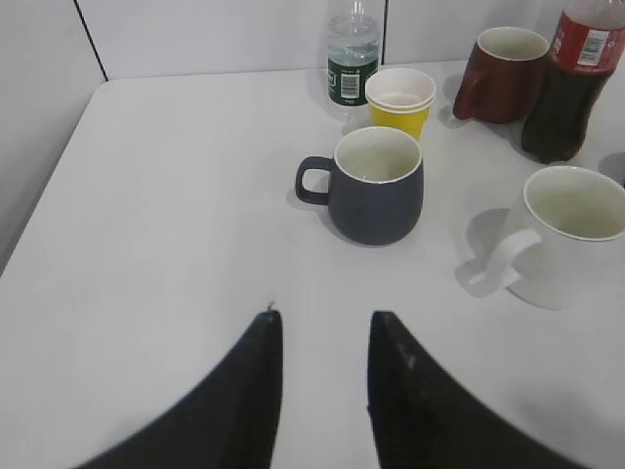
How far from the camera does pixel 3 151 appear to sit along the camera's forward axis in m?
0.514

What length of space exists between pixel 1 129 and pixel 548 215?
53.6 centimetres

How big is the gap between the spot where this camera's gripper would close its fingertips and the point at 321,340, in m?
0.269

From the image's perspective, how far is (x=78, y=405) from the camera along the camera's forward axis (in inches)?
13.90

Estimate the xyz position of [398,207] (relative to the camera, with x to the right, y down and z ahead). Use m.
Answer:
(0.074, -0.009, 0.413)

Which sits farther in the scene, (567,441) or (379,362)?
(567,441)

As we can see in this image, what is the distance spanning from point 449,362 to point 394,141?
0.668 ft

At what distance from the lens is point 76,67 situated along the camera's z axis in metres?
0.612

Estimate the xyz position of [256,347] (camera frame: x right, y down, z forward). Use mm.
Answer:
(-11, 26, 96)

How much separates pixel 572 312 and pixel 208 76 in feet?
1.732

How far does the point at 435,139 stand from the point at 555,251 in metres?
0.253

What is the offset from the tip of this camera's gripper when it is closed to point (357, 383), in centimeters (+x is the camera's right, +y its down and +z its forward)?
(3.1, 8.7, 23.6)

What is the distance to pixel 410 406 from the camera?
77 mm

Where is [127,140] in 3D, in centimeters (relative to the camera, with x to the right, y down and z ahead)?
(-22.1, -9.3, 57.5)

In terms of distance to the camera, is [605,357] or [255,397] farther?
[605,357]

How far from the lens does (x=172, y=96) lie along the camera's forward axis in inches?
25.23

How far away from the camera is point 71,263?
1.464ft

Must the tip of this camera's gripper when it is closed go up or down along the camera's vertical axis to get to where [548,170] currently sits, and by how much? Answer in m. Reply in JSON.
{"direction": "up", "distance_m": 0.071}

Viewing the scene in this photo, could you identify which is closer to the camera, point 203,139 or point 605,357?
point 605,357

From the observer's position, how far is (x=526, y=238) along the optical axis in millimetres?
340

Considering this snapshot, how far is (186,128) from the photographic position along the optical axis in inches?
23.22

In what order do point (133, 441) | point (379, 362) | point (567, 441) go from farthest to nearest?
point (567, 441)
point (379, 362)
point (133, 441)

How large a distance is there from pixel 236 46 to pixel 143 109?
15.0 cm

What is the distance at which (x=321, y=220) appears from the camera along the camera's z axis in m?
0.474

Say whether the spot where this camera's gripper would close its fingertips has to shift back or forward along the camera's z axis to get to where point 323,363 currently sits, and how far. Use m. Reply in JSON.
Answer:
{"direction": "forward", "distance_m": 0.248}

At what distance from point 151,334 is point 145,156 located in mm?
238

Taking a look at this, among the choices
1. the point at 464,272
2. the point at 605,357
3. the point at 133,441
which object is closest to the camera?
the point at 133,441
